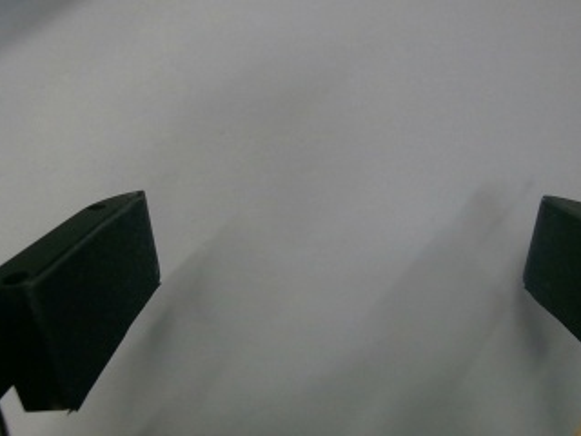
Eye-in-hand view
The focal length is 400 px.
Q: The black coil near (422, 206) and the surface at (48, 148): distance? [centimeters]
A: I don't see any black coil in this image.
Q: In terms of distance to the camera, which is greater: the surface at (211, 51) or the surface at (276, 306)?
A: The surface at (211, 51)
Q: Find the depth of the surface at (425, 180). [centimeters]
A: 11.7 cm
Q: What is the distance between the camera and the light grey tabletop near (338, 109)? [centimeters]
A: 12.9 cm
